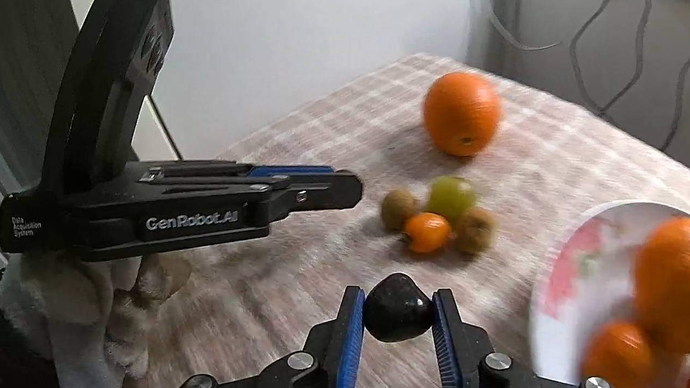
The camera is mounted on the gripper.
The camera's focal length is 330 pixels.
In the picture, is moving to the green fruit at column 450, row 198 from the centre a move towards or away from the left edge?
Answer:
away from
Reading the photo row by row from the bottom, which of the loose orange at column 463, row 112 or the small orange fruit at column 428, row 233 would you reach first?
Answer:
the small orange fruit
